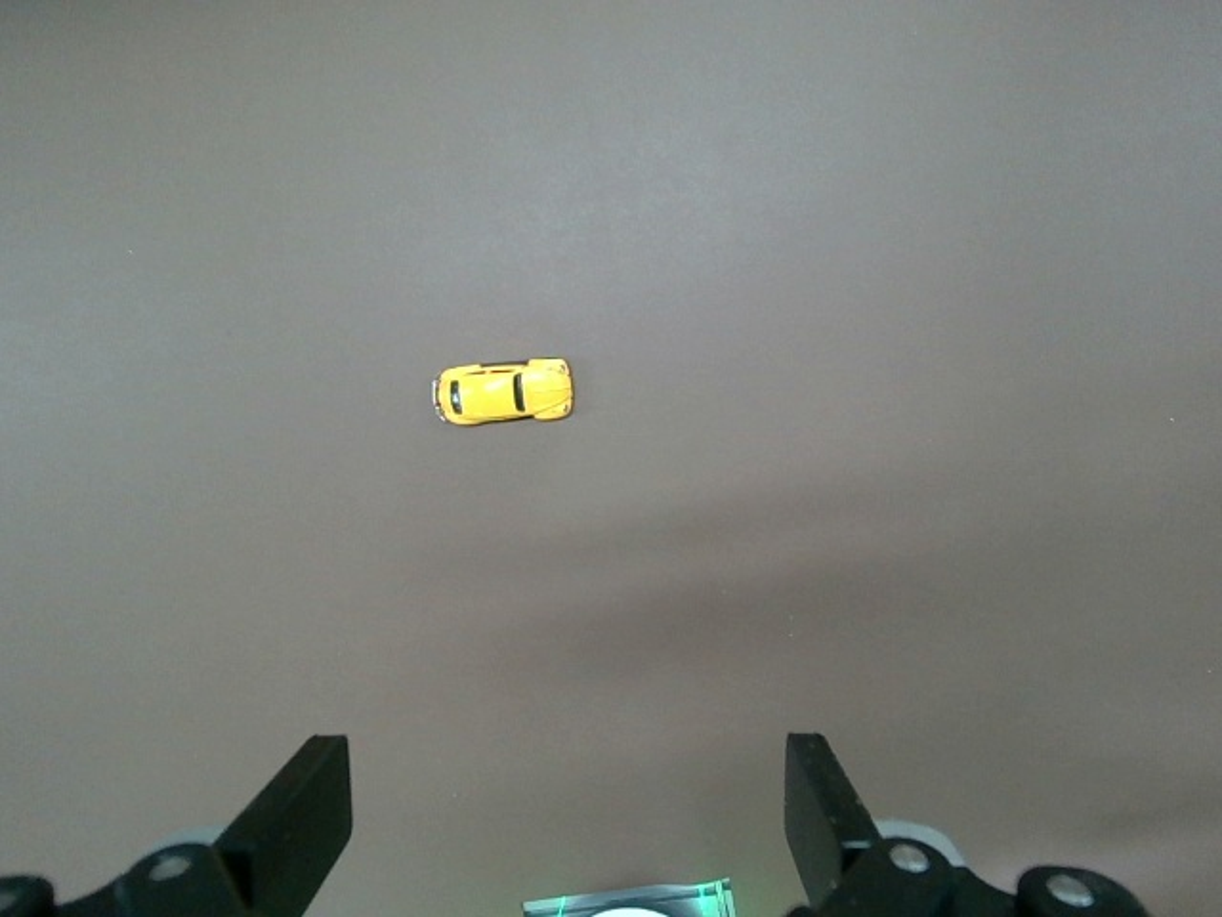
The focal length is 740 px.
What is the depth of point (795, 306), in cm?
57.6
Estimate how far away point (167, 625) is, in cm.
64.9
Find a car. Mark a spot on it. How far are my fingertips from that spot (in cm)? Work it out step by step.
Where the fingertips would meet: pixel (570, 746), depth ≈ 16.4 cm
Car: pixel (501, 392), depth ≈ 56.4 cm
Forward = object depth − fingertip depth = 56.4 − 16.4 = 40.0 cm
Right of the fingertips ≈ -7.8 cm
Down from the fingertips ≈ -11.9 cm
Straight-line distance = √(forward² + right² + down²) = √(40.0² + (-7.8)² + (-11.9)²) = 42.5 cm
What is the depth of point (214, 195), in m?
0.579
